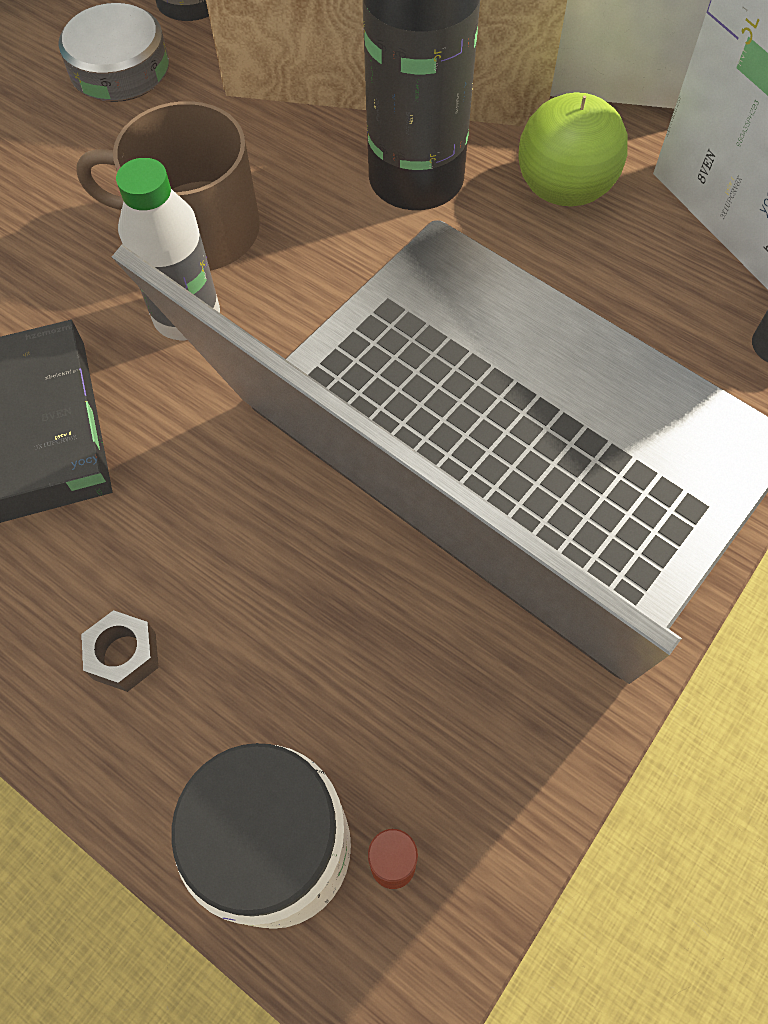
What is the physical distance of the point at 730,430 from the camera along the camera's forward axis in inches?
23.12

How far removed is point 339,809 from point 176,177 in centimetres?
50.4

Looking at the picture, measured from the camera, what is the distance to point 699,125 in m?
0.637

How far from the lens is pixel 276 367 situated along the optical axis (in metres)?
0.395

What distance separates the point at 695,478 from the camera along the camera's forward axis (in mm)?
572

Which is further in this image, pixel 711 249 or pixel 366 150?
pixel 366 150

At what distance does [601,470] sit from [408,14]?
1.006 ft

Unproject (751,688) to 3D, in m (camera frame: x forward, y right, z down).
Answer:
(1.207, 0.497, 0.238)

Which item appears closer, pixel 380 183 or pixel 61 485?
pixel 61 485

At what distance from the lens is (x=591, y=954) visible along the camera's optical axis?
1067 mm

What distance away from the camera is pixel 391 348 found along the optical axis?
0.619 m

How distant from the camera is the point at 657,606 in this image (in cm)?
53.4

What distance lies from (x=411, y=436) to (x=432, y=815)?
9.32 inches

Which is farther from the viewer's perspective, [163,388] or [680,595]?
[163,388]

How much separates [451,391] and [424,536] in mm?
104

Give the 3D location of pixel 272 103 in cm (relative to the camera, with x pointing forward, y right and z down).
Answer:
(74.7, -9.3, -34.2)

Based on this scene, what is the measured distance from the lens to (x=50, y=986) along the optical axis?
1.059 m
